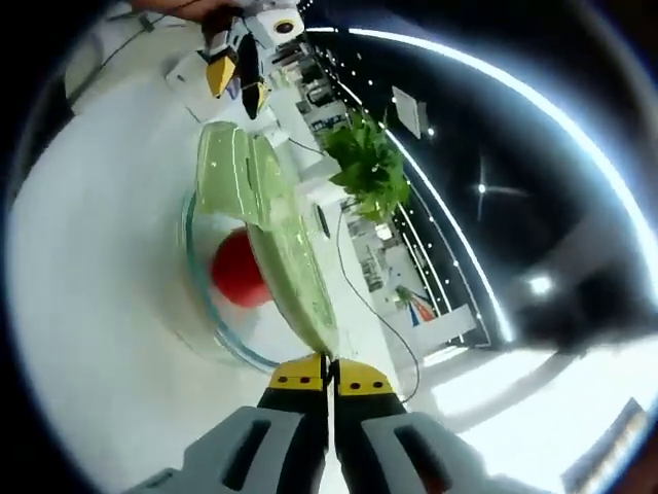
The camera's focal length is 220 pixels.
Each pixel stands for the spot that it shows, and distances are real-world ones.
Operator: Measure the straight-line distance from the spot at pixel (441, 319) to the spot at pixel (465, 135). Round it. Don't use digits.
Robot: One hundred sixty-one inches
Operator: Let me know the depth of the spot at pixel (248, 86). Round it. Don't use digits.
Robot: Eight inches
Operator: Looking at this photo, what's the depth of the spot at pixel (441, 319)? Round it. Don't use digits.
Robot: One hundred eighty-eight inches
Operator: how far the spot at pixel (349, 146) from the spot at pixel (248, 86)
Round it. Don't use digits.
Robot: Fourteen inches
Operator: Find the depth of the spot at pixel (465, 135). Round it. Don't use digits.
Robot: One hundred two inches
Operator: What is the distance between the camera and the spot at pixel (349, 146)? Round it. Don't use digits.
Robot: Twenty-one inches
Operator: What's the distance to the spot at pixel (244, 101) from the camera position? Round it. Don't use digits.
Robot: Eight inches
